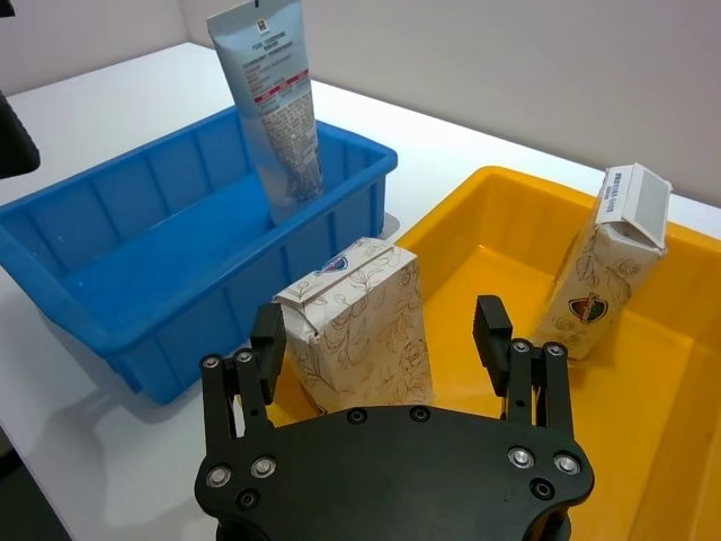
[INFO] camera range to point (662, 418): 0.244 meters
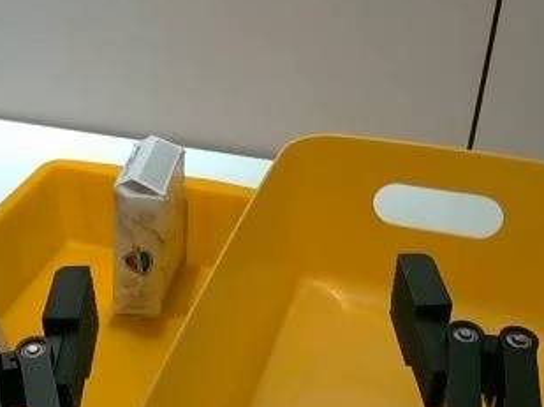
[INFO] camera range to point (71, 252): 0.511 meters
